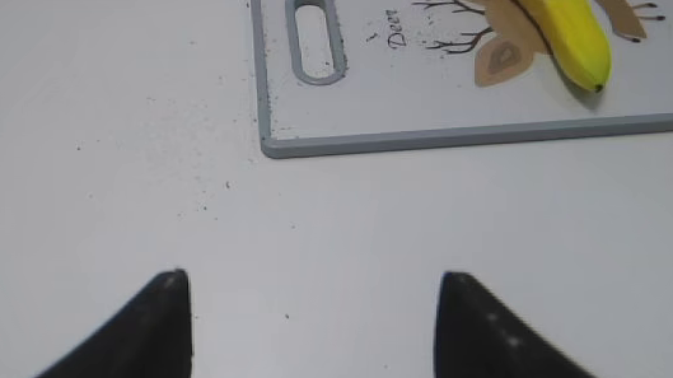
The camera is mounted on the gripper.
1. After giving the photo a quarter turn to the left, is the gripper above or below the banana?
below
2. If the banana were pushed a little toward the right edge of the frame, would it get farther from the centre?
yes
